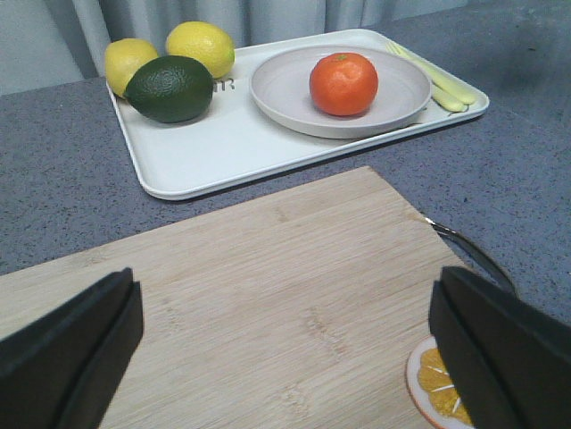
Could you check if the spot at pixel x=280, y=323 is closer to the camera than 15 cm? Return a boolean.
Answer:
false
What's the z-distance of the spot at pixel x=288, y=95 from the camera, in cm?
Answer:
51 cm
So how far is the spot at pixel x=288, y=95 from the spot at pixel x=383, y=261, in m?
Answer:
0.27 m
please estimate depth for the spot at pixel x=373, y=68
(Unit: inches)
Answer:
18 in
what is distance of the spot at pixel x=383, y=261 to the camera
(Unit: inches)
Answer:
12 in
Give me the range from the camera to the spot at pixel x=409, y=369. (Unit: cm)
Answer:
23 cm
